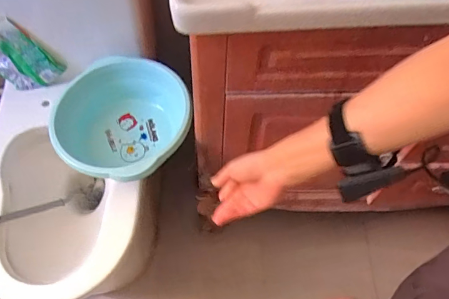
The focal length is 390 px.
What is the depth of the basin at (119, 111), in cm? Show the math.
Endpoints: (48, 119), (191, 118)
Actual size ≈ 30.2 cm
Size in pixels = √((191 − 48)² + (119 − 118)²) = 143 px
Depth = focal length × actual size / size in pixels = 390 × 30.2 / 143 = 82.4 cm
